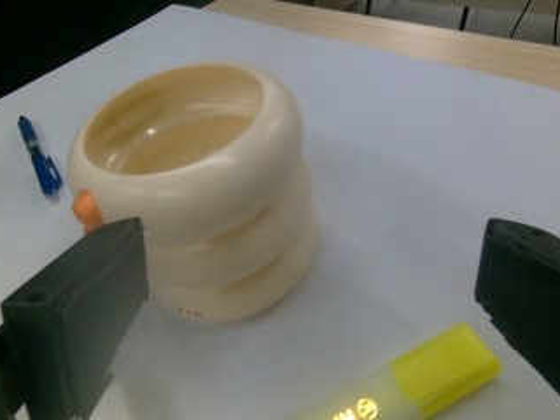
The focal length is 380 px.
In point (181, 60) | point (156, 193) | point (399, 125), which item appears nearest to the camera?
point (156, 193)

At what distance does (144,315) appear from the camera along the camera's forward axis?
0.684 feet

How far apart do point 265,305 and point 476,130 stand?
18.9 centimetres

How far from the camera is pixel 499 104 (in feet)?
0.90

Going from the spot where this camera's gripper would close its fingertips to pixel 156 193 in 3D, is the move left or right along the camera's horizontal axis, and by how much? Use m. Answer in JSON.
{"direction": "left", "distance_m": 0.050}

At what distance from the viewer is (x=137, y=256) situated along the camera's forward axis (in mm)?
86

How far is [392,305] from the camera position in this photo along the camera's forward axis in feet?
0.62

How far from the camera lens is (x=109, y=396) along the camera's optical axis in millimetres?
182

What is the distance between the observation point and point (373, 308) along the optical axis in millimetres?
190

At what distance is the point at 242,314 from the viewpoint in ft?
0.61

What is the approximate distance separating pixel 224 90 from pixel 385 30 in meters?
0.31

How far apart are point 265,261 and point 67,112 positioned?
1.042ft

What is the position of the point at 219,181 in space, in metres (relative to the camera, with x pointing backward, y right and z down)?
(-0.131, -0.021, -0.010)

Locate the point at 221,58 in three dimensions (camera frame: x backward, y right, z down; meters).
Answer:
(-0.396, -0.061, -0.158)

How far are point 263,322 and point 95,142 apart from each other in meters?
0.12

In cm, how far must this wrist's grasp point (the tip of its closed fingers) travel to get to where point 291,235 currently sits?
5.7

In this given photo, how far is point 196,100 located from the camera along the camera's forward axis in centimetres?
19.5

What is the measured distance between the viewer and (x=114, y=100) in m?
0.18

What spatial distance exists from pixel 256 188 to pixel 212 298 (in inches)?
2.59

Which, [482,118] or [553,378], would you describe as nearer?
[553,378]

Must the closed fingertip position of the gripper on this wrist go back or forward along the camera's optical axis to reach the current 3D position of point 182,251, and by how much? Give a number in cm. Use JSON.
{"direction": "forward", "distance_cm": 3.9}

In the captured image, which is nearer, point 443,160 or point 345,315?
point 345,315

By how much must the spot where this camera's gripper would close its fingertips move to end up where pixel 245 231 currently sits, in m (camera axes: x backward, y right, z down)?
(-0.041, -0.021, 0.002)

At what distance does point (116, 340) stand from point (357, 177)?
19.8cm

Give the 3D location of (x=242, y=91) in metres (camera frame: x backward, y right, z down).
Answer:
(-0.184, -0.018, -0.057)

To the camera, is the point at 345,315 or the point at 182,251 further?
the point at 345,315

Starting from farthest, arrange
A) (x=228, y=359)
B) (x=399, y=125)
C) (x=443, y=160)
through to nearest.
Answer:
(x=399, y=125) → (x=443, y=160) → (x=228, y=359)
